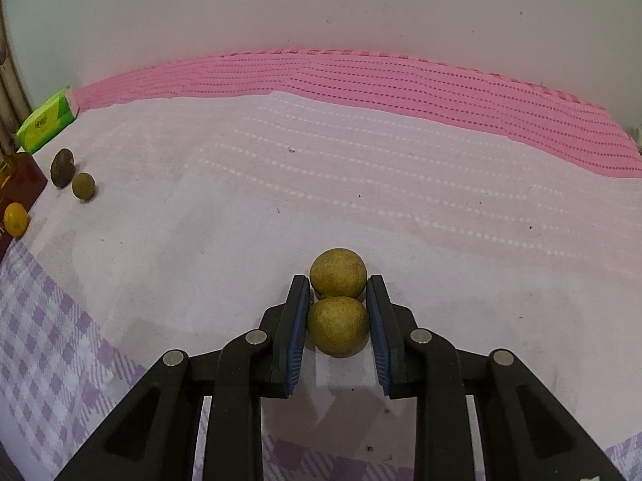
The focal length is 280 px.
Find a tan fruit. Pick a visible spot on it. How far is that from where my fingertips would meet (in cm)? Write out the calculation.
Where the fingertips would meet: at (339, 290), depth ~ 12.9 cm
Tan fruit: at (338, 272), depth ~ 10.8 cm
Ahead = object depth - fingertip depth = 10.8 - 12.9 = -2.1 cm
Right of the fingertips ~ -0.1 cm
Down from the fingertips ~ -1.3 cm
Total distance = sqrt(ahead**2 + right**2 + down**2) = sqrt((-2.1)**2 + (-0.1)**2 + (-1.3)**2) = 2.5 cm
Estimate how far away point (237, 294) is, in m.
0.12
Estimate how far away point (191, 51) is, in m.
0.37
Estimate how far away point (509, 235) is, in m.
0.15
